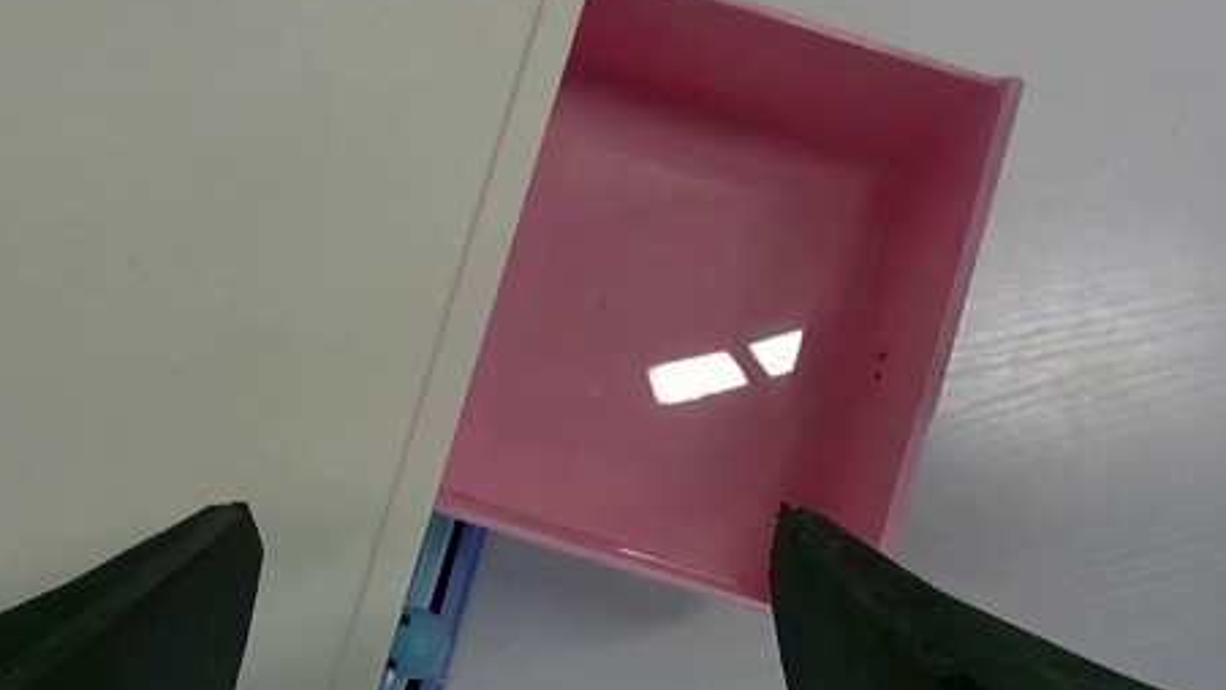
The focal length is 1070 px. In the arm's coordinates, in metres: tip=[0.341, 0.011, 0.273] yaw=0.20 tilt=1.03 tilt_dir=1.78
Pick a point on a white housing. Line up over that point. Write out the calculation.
White housing: pixel (134, 207)
Where the gripper would land: (537, 547)
Error right in the picture: about -0.098 m
Error up in the picture: about 0.085 m
Picture right, in the arm's axes = (cos(yaw), sin(yaw)) = (cos(0.20), sin(0.20)) = (0.980, 0.199)
Picture up, in the arm's axes = (-sin(yaw), cos(yaw)) = (-0.199, 0.980)
Move = error right * picture right + error up * picture up = -0.098 * (0.980, 0.199) + 0.085 * (-0.199, 0.980) = (-0.113, 0.064) m
Goal = tip + move = (0.341, 0.011) + (-0.113, 0.064) = (0.228, 0.075) m
Distance to move = sqrt((-0.113)^2 + 0.064^2) = 0.130 m
Already lined up (within 0.02 m)? 0.130 >= 0.02, so no
